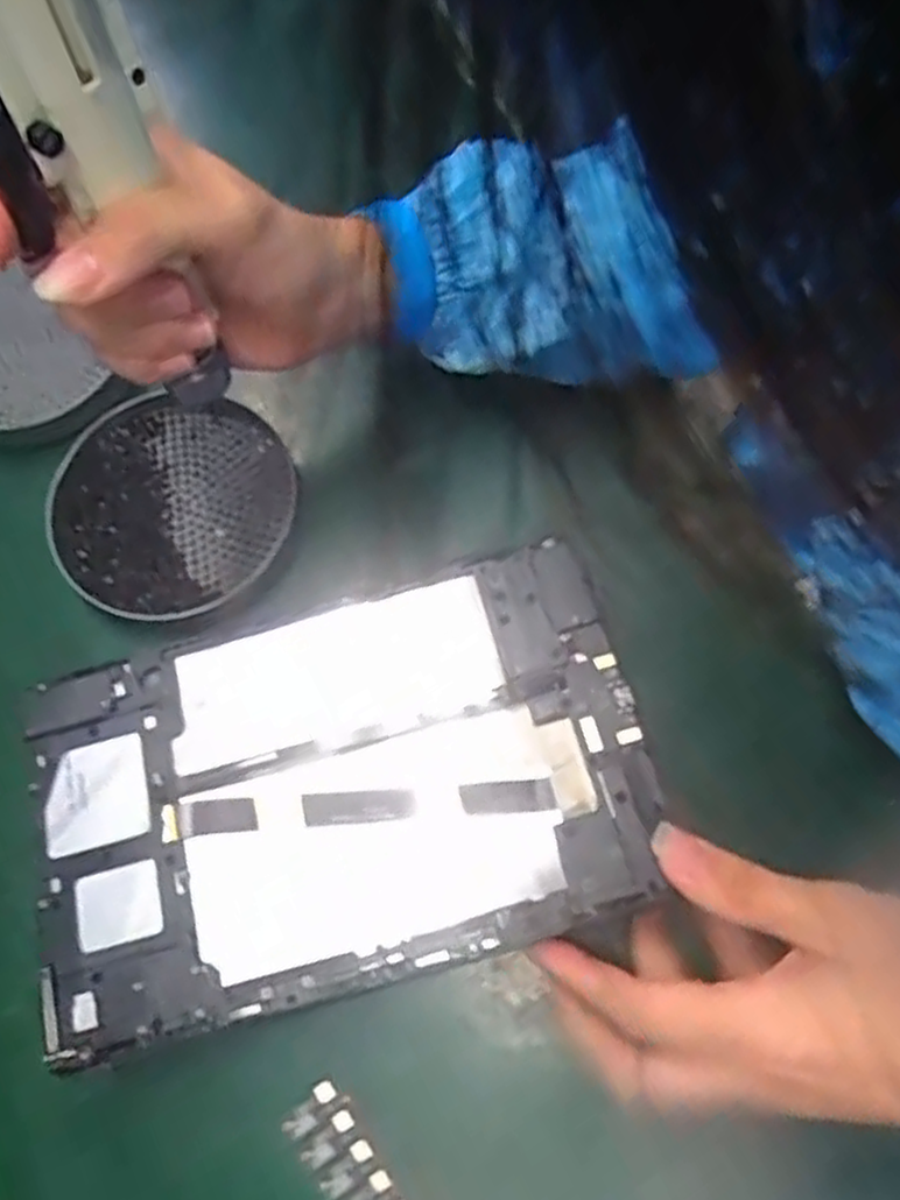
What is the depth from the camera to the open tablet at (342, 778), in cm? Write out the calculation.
Opposite edges: (36, 906), (643, 737)
Real size across the view ≈ 24.8 cm
Apparent size = √((643 - 36)² + (906 - 737)²) = 630 px
Focal length ≈ 890 px
Depth = focal length · real size / apparent size = 890 · 24.8 / 630 = 35.0 cm
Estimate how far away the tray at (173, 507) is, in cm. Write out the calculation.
Opposite edges: (46, 507), (297, 507)
Real size across the view ≈ 11.7 cm
Apparent size = 297 - 46 = 251 px
Depth = focal length · real size / apparent size = 890 · 11.7 / 251 = 41.5 cm
